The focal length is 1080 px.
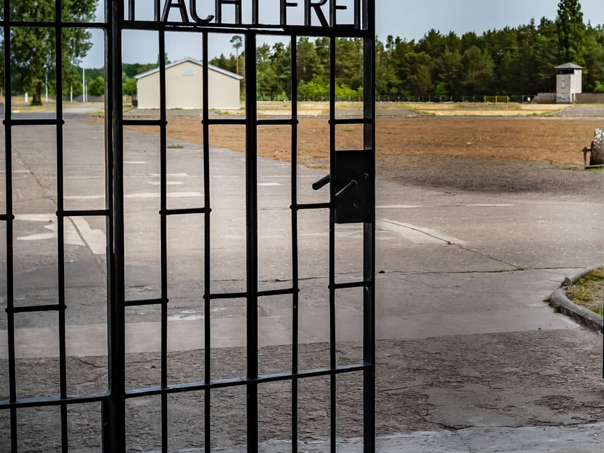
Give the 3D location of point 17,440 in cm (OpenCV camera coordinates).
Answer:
(-123, 92, 487)

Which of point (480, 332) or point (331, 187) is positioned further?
point (480, 332)

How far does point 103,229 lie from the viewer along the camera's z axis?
15.1 m

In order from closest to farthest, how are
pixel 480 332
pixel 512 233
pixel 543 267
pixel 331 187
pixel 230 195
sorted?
1. pixel 331 187
2. pixel 480 332
3. pixel 543 267
4. pixel 512 233
5. pixel 230 195

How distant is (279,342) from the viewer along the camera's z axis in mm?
7998

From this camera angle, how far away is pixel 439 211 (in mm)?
16370

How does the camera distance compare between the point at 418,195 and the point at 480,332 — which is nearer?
the point at 480,332

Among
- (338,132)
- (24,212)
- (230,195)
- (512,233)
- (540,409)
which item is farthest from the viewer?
(338,132)

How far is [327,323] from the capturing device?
8.55 metres

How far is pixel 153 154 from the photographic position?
96.1 feet

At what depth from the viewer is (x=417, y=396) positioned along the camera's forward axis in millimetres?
6495

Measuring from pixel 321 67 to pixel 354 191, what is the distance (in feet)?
155

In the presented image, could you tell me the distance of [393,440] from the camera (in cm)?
567

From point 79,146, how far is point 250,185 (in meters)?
29.4

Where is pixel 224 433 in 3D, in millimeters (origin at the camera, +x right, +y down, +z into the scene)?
(-409, 1108, 5915)

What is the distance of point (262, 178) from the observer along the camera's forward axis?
2162cm

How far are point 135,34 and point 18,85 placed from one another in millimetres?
4088

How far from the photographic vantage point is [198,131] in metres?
43.3

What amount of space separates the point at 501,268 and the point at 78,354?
497 cm

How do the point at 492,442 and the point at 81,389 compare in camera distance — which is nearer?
the point at 492,442

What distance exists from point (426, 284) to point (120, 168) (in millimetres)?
5867

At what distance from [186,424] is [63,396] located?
1560 millimetres

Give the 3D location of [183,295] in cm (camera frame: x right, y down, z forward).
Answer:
(-106, 61, 993)
